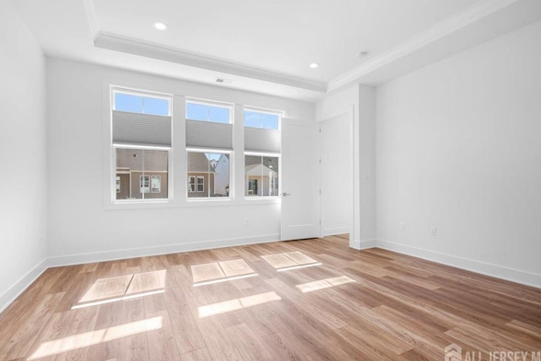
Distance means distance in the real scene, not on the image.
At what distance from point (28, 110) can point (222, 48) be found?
254 cm

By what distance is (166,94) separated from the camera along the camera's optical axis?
179 inches

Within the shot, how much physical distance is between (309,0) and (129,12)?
2.05m

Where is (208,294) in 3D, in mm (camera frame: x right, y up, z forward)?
(-675, -1233, 2826)

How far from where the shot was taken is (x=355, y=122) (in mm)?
4843

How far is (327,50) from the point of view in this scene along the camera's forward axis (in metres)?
3.92

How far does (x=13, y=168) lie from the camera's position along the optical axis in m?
2.76

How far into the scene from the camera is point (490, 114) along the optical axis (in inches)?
131

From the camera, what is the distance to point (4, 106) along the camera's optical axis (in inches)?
102

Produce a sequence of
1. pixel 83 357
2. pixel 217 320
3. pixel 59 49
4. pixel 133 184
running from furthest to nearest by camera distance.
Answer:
pixel 133 184 > pixel 59 49 > pixel 217 320 > pixel 83 357

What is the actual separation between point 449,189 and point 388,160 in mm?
1157

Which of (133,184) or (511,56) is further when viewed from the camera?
(133,184)

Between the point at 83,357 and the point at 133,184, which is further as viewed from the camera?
the point at 133,184

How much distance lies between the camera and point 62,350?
1862 mm

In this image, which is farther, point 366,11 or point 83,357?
point 366,11

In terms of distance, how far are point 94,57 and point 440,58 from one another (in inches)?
196

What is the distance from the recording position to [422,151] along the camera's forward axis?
4.13 meters

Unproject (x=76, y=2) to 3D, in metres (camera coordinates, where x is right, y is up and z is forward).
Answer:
(-1.97, 1.81, 2.70)

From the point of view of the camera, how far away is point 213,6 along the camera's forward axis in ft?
9.74

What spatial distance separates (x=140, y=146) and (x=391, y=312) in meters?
4.19

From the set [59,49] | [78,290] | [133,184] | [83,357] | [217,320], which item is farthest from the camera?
[133,184]

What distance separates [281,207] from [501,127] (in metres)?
3.62

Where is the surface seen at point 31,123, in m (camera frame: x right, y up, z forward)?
(-2.92, 0.70, 3.23)
